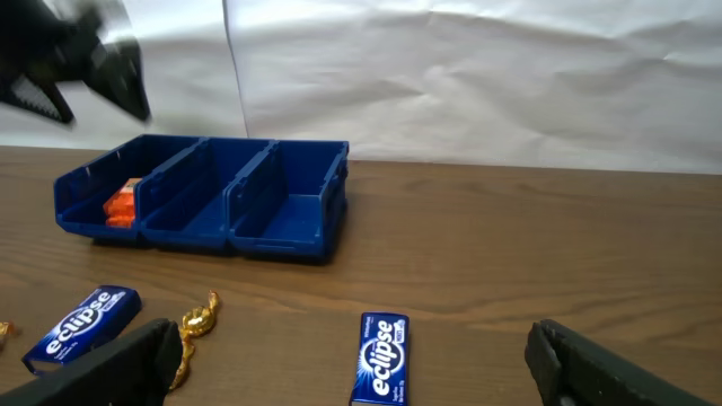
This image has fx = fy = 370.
The side of the gripper that the blue tray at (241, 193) is on is the left.
Along the tool axis, the blue tray sits beyond the tool tip by 10.7 inches.
